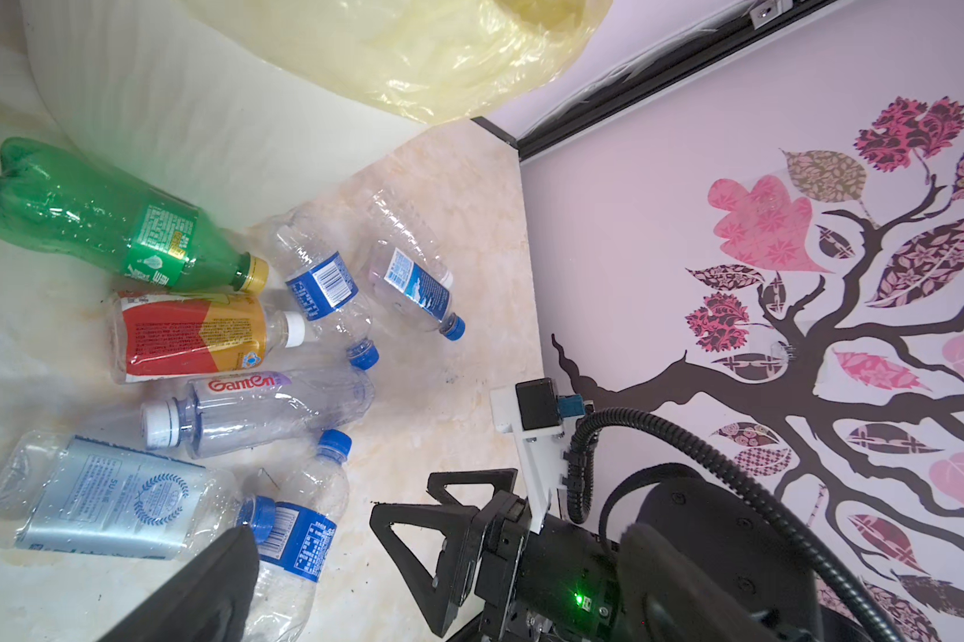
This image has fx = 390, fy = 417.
With respect to the gripper tips, the lateral displacement of the green bottle at (x=79, y=210) is 21.4cm to the left.
Along the tool axis, the yellow bag at (x=434, y=61) sits beyond the tool tip by 11.3cm.
The end effector points straight at the yellow bag at (x=434, y=61) after shifting 0.2cm to the right and 10.7cm up.
Measured along the approach axis, the fingertips are short of the green bottle at (x=79, y=210) by 18.3cm.
